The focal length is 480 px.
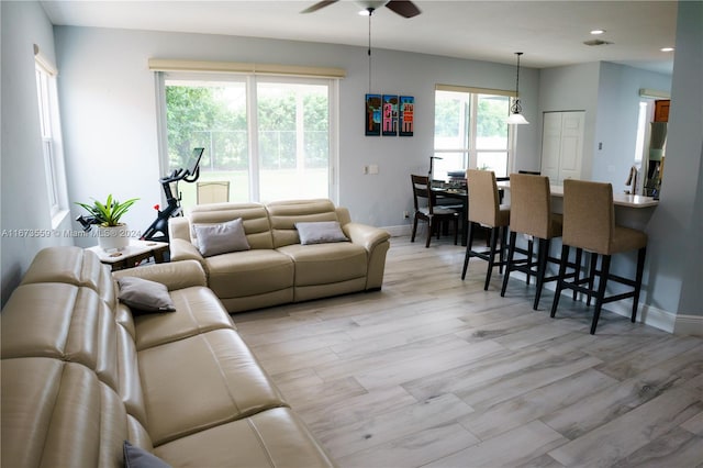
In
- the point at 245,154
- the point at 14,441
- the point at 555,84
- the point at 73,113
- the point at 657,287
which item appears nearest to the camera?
the point at 14,441

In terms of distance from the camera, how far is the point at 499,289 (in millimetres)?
4598

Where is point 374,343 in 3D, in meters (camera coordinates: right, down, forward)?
(0.16, 0.78, 3.38)

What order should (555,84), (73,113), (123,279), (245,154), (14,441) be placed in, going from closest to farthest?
1. (14,441)
2. (123,279)
3. (73,113)
4. (245,154)
5. (555,84)

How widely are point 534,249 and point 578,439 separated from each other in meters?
2.73

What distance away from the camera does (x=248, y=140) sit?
5.82 metres

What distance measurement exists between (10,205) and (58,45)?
3151 mm

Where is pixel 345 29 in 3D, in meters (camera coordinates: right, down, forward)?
(-0.07, -2.24, 5.19)

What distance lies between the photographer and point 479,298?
4344mm

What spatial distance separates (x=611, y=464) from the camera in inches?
83.5

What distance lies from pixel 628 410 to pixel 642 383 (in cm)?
37

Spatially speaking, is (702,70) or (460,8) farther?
(460,8)

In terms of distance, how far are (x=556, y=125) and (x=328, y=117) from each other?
4.06 m

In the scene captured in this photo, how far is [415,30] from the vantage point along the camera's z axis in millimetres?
5230

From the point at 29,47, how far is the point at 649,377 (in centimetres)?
470

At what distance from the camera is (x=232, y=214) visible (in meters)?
4.40

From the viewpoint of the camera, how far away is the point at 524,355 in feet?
10.5

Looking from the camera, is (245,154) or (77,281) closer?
(77,281)

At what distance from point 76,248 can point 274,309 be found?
1640mm

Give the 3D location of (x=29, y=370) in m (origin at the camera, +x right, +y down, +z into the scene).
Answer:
(-0.94, 0.40, 1.39)

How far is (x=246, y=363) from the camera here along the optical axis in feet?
6.99

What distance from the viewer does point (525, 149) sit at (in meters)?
8.15
